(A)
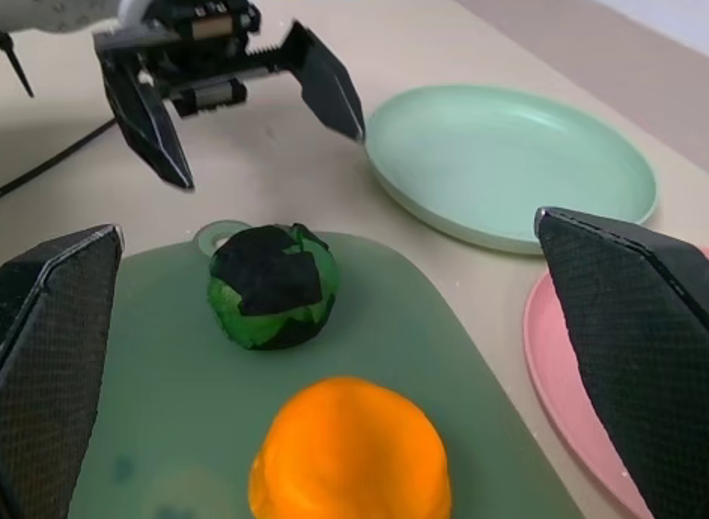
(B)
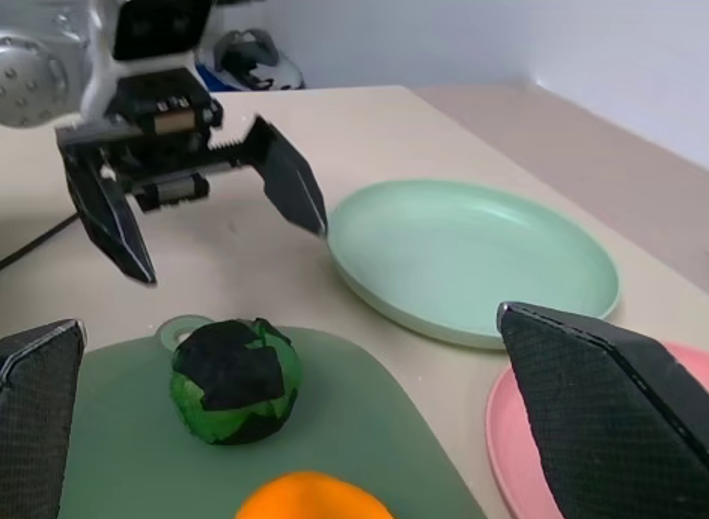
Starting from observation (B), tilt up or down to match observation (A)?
down
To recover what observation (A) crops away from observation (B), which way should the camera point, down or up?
up
